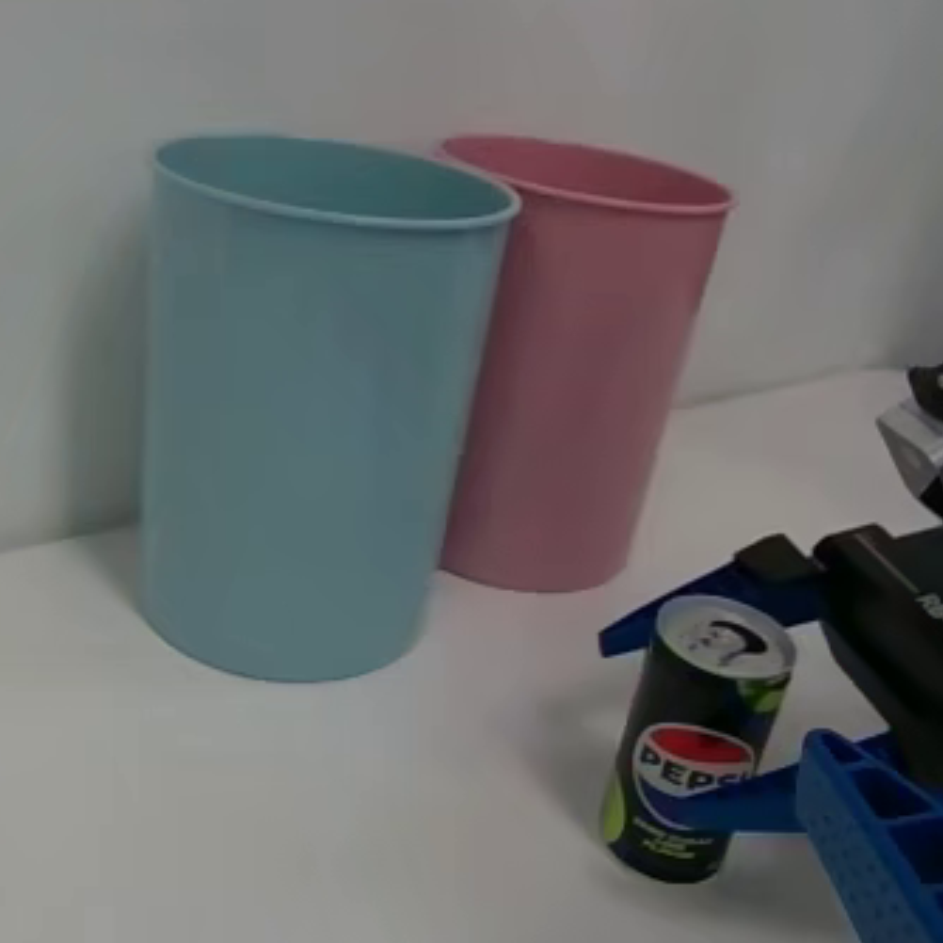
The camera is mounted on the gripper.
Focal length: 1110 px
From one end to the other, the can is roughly 10.8 cm.
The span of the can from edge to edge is 4.8 cm.
